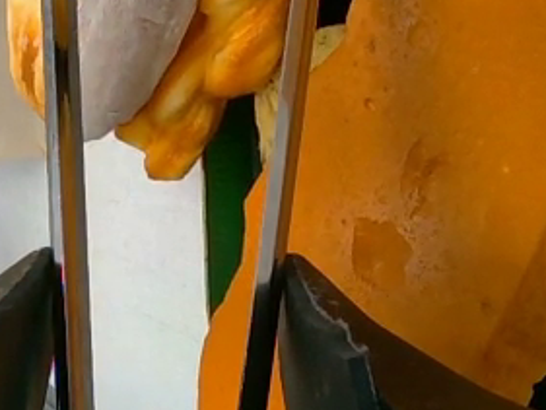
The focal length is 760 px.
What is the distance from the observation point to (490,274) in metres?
0.169

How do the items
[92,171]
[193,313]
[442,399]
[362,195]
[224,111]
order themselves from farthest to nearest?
[92,171] > [193,313] > [224,111] > [362,195] > [442,399]

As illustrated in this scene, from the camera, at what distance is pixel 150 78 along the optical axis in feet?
0.862

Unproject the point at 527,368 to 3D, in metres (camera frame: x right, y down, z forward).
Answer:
(0.059, 0.038, 0.184)

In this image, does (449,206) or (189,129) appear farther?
(189,129)

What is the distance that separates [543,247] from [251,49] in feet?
0.418

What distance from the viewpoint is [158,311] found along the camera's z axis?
41.3 cm

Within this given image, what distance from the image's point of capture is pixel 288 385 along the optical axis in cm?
12.8

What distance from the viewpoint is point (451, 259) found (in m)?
0.176

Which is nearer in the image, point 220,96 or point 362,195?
point 362,195

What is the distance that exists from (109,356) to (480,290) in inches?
13.51

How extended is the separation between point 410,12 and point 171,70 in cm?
11.9

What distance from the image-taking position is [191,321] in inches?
15.31

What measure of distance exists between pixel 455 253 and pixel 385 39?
52 millimetres

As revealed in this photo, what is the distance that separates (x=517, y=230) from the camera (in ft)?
0.534

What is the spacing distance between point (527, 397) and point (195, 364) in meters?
0.225

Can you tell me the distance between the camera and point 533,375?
0.611ft

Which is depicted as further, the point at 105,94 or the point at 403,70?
the point at 105,94

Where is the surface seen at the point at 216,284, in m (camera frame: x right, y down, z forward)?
(-0.024, 0.034, 0.325)

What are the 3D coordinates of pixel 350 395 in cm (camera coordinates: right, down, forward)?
(0.8, 2.0, 8.2)

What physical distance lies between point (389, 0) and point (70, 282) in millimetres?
97

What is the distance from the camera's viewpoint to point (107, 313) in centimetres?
46.5

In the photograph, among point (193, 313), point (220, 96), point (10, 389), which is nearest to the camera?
point (10, 389)
